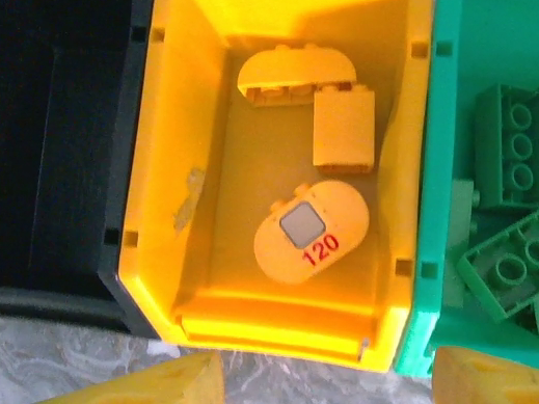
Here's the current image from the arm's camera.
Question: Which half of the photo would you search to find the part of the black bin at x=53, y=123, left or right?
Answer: left

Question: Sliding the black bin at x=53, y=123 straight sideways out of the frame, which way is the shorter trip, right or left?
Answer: left

